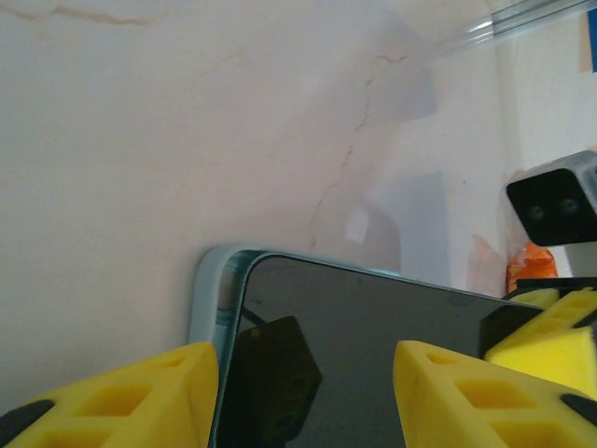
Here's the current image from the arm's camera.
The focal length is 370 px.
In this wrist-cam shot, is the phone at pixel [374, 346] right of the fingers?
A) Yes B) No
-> A)
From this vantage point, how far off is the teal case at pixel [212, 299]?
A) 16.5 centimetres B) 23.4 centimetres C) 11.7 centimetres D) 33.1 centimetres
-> C)
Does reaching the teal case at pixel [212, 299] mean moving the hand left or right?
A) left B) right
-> A)
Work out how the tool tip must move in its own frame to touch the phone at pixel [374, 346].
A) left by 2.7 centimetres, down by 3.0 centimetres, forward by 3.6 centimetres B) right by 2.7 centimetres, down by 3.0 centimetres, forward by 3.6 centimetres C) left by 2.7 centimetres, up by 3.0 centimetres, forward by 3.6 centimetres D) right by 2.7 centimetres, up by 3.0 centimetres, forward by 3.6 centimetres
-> B)
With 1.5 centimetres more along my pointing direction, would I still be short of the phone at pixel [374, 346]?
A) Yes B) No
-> A)
